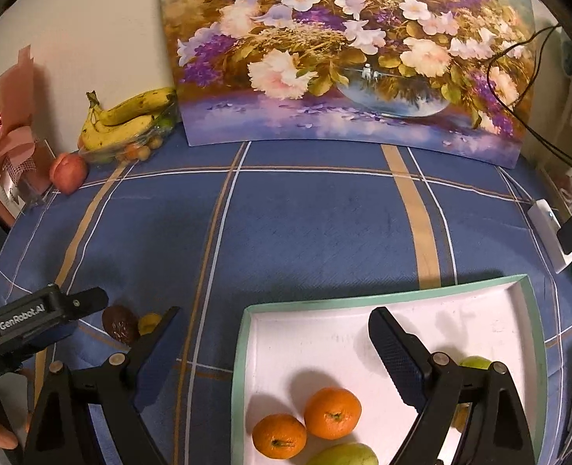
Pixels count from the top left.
Input: Compute the depth of the spot at pixel (339,355) in camera coordinates. Report lengths in cm. Return JSON.
Output: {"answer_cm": 16.3}
Input: Tell me how far into the scene the spot at pixel (340,90) sits, measured from the camera. Report lengths in cm. Return JSON.
Output: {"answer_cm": 26.8}
Input: Which is further off, the spot at pixel (190,136) or the spot at pixel (386,402)? Return JSON.
Output: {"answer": "spot at pixel (190,136)"}
Input: between the spot at pixel (377,248) and the spot at pixel (204,379) which is further from camera
Return JSON.
Output: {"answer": "spot at pixel (377,248)"}
Input: Find the depth of the spot at pixel (306,223). Report lengths in cm. Return JSON.
Output: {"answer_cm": 23.4}
